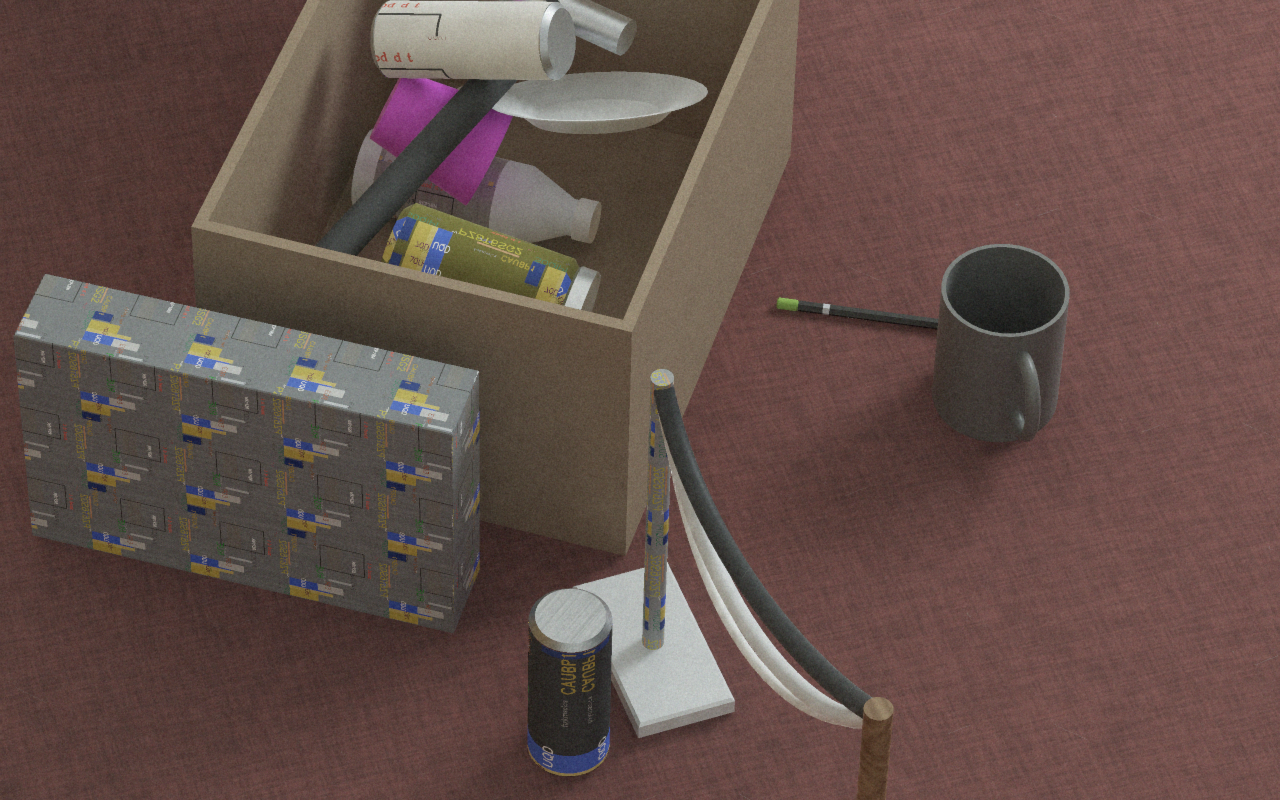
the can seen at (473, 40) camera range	3.65m
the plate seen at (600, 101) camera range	3.77m
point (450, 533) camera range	3.50m
